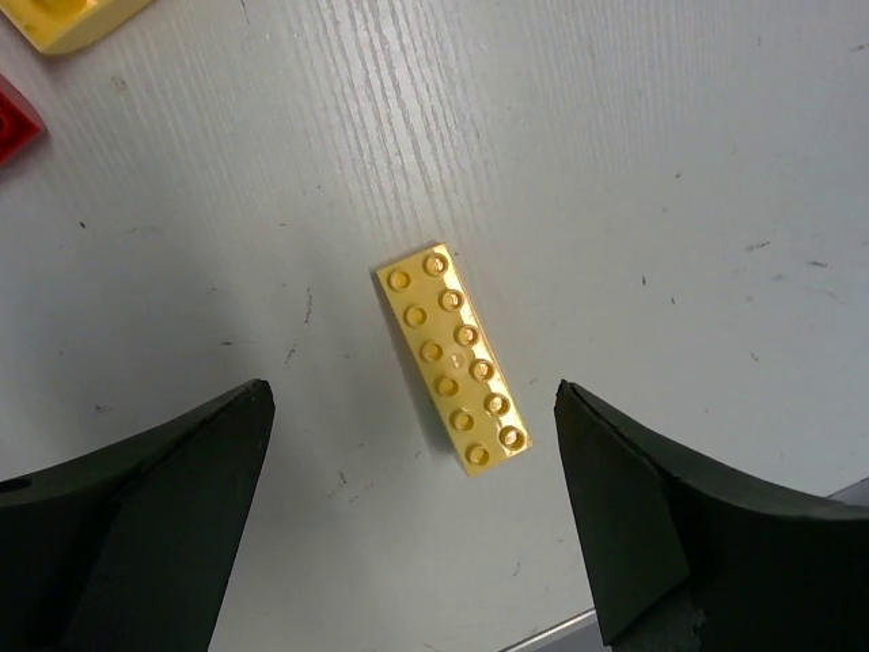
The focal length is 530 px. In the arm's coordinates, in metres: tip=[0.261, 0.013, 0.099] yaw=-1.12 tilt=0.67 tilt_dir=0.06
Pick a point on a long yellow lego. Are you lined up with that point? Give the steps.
Long yellow lego: at (424, 288)
Spot straight below the gripper: (362, 319)
Gap right in the picture ≈ 0.024 m
Gap up in the picture ≈ 0.015 m
Picture right, in the arm's axes = (cos(yaw), sin(yaw)) = (cos(-1.12), sin(-1.12)) = (0.436, -0.900)
Picture up, in the arm's axes = (-sin(yaw), cos(yaw)) = (0.900, 0.436)
Move = gap right × picture right + gap up × picture up = 0.024 × (0.436, -0.900) + 0.015 × (0.900, 0.436) = (0.024, -0.015) m
New position = tip + move = (0.261, 0.013) + (0.024, -0.015) = (0.285, -0.002) m
Length of the move = √(0.024² + (-0.015)²) = 0.028 m
Lined up (within 0.02 m)? 0.028 ≥ 0.02, so no
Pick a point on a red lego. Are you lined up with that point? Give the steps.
Red lego: at (22, 122)
Spot straight below the gripper: (362, 319)
Gap right in the picture ≈ -0.110 m
Gap up in the picture ≈ 0.074 m
Picture right, in the arm's axes = (cos(yaw), sin(yaw)) = (cos(-1.12), sin(-1.12)) = (0.436, -0.900)
Picture up, in the arm's axes = (-sin(yaw), cos(yaw)) = (0.900, 0.436)
Move = gap right × picture right + gap up × picture up = -0.110 × (0.436, -0.900) + 0.074 × (0.900, 0.436) = (0.019, 0.131) m
New position = tip + move = (0.261, 0.013) + (0.019, 0.131) = (0.280, 0.144) m
Length of the move = √(0.019² + 0.131²) = 0.132 m
Lined up (within 0.02 m)? 0.132 ≥ 0.02, so no
